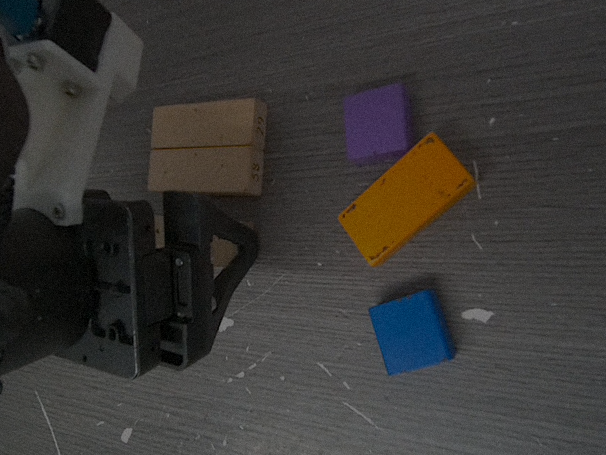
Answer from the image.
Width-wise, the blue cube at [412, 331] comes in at 3.1 cm.
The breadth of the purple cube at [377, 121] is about 3.1 cm.
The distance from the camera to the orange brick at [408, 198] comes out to 21.7 cm.
